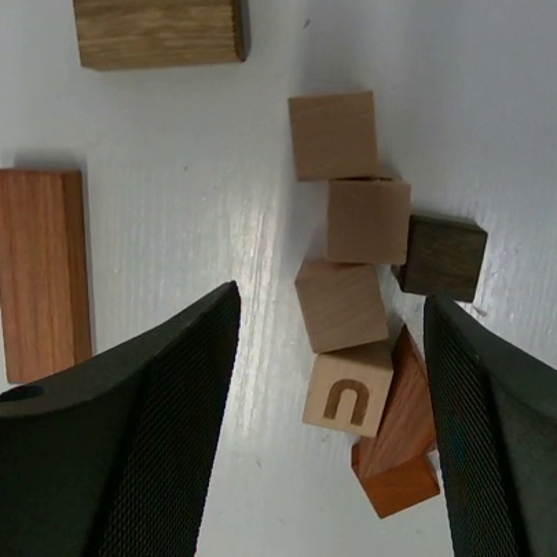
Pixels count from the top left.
- For a person standing opposite the camera and facing it, which side of the light tan wooden cube located at column 339, row 295 is the dark brown block located at column 444, row 248 on from their point of view, right or left?
= left
- Which side of the light tan wooden cube located at column 339, row 295 is the dark brown block located at column 444, row 248 not on, left or right?
= left
